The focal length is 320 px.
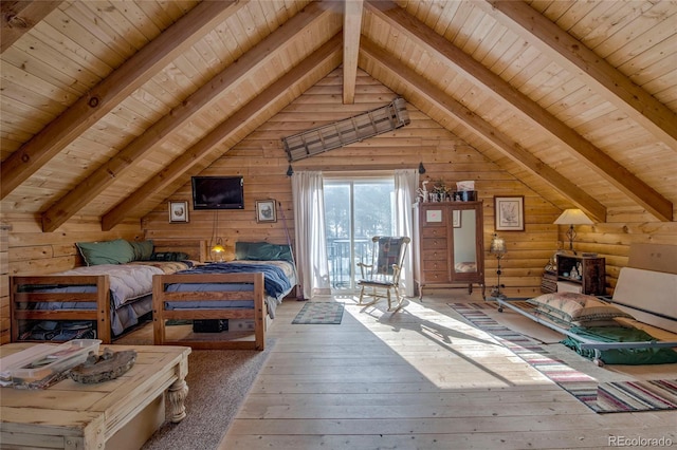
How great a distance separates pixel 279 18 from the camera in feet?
10.5

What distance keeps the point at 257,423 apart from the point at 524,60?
11.9ft

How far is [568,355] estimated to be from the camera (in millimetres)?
2814

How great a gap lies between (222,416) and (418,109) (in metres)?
4.89

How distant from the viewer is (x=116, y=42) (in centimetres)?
242

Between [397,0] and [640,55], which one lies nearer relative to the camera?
[640,55]

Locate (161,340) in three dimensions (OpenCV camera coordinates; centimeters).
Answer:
(-170, 111, 305)

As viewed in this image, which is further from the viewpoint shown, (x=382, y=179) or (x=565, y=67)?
(x=382, y=179)

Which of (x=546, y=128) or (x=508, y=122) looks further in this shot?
(x=508, y=122)

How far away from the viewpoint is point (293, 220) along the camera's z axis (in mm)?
5277

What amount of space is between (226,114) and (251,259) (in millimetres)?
2169

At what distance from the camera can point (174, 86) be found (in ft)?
10.3

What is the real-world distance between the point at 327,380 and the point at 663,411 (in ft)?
7.13

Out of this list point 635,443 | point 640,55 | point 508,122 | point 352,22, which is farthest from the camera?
point 508,122

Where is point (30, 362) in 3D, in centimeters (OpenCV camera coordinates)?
(-170, 76, 176)

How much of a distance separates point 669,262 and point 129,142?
6.07 m

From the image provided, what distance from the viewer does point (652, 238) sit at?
3.67m

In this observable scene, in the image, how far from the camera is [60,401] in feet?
4.76

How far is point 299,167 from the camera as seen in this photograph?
5.22 m

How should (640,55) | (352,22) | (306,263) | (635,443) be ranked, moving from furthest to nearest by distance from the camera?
(306,263), (352,22), (640,55), (635,443)

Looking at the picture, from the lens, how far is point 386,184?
17.7 feet

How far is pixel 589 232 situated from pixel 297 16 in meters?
4.84

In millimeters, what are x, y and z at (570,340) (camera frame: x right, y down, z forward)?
(2189, 1092, 3004)
